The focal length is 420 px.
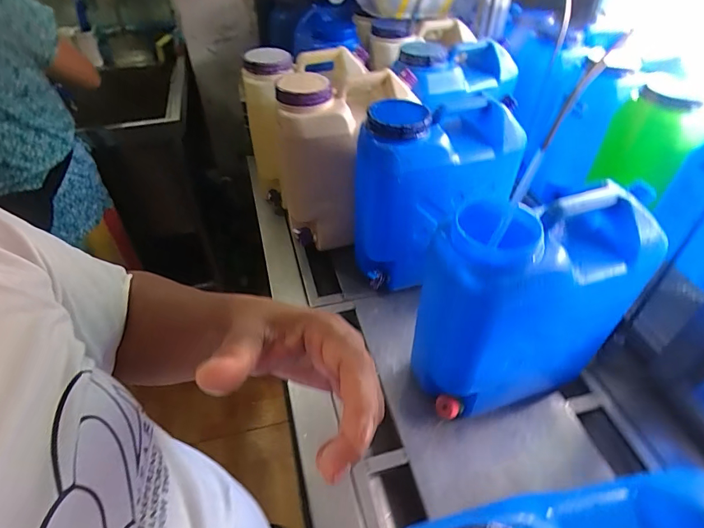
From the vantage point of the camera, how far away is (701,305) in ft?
2.545

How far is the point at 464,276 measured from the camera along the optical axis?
58.3cm

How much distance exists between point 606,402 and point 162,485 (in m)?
0.872

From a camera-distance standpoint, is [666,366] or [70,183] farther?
[70,183]

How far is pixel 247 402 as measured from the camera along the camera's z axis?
1577 mm

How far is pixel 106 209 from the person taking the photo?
1.183 metres

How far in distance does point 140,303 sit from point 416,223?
1.917 ft

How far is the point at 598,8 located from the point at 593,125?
2.091 feet

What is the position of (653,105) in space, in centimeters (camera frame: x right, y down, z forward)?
(70.2, -36.8, 97.9)

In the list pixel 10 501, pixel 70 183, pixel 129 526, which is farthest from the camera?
pixel 70 183

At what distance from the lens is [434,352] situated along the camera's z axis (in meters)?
0.738

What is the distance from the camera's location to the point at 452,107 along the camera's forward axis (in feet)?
2.796

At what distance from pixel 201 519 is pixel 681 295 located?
0.904 m

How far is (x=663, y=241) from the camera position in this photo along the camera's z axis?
24.61 inches

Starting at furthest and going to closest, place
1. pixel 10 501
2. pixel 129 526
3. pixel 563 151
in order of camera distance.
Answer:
pixel 563 151 → pixel 129 526 → pixel 10 501

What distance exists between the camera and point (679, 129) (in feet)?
3.177

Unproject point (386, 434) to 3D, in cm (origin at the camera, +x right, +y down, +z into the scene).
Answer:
(7.0, 34.5, 85.0)

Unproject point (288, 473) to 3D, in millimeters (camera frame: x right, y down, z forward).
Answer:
(-211, 698, 1399)

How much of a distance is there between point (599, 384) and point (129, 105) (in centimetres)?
167.9

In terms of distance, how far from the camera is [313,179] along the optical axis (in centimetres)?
98.7

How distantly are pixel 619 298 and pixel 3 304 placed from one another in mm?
745

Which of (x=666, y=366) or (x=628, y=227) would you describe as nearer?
(x=628, y=227)

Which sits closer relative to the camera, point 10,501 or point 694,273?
point 10,501
